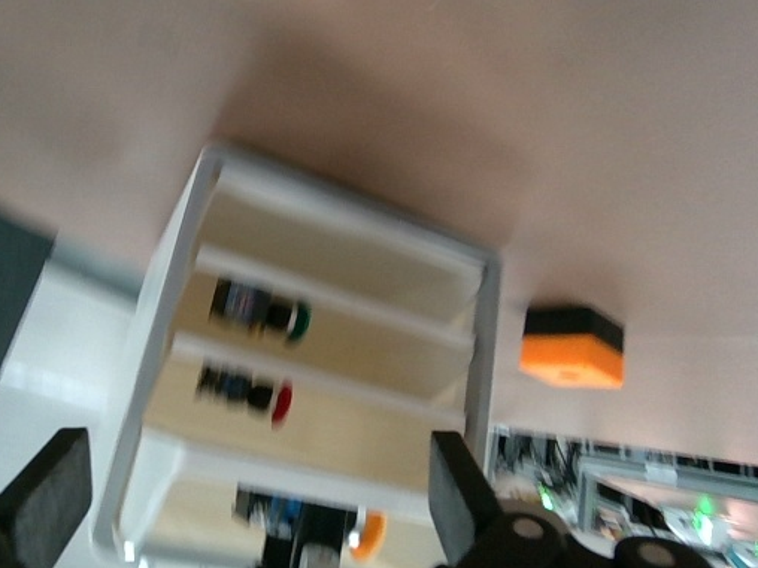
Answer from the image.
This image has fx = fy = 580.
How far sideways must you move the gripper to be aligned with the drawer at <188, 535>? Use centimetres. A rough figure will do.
Left 6 cm.
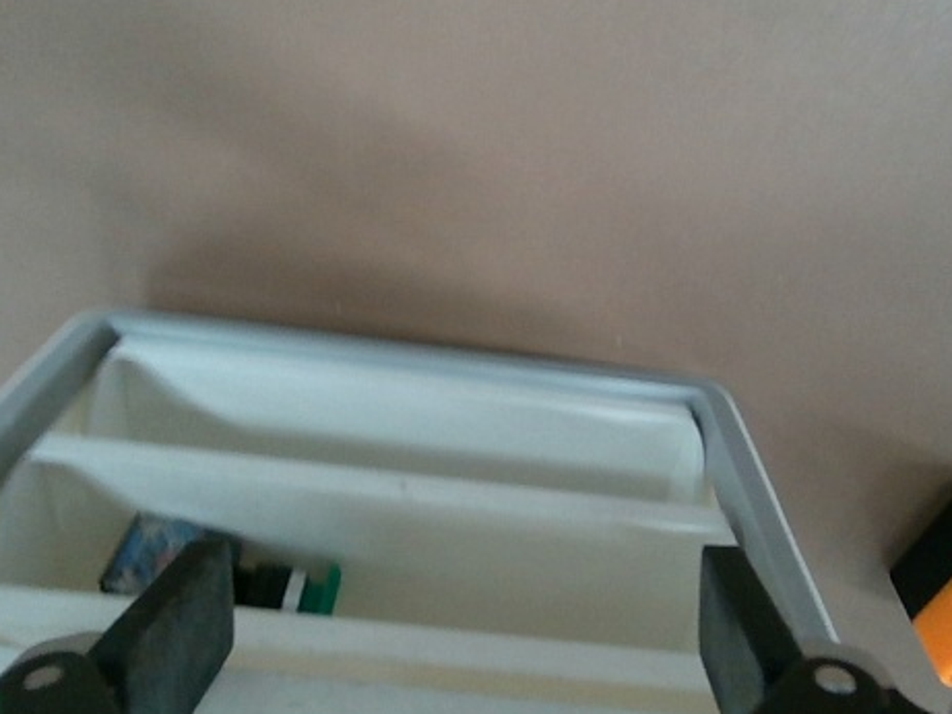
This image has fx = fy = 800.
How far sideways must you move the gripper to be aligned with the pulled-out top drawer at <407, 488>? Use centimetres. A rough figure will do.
Left 3 cm.
